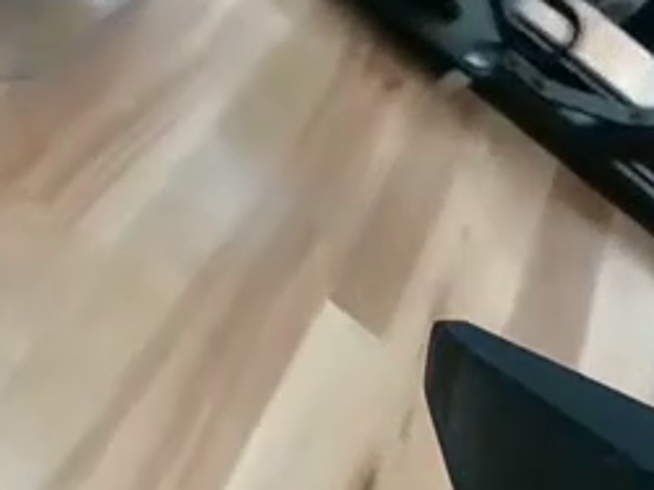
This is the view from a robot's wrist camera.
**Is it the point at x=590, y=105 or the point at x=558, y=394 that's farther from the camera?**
The point at x=590, y=105.

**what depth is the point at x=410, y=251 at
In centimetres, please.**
Approx. 44 centimeters.

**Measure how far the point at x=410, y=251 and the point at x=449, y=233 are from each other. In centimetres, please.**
Approx. 3 centimeters.

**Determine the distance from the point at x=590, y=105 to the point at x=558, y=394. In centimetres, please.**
Approx. 48 centimeters.

